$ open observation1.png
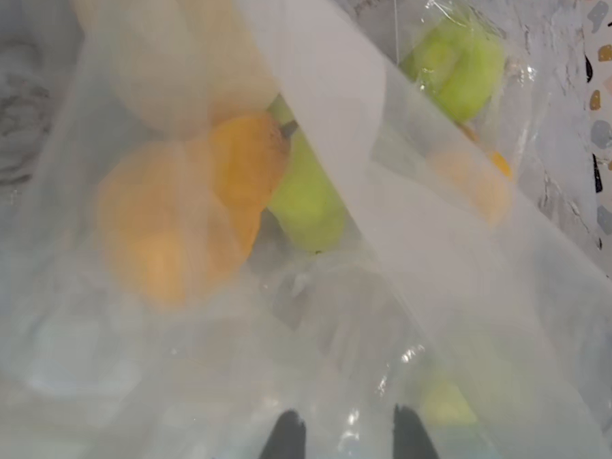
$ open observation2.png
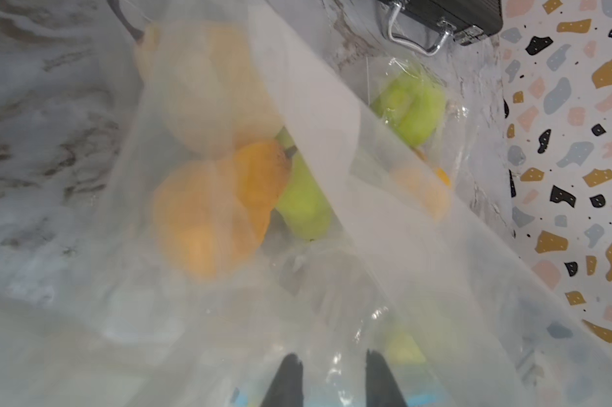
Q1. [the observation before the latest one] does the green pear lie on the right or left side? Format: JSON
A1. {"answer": "right"}

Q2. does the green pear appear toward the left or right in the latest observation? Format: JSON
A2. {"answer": "right"}

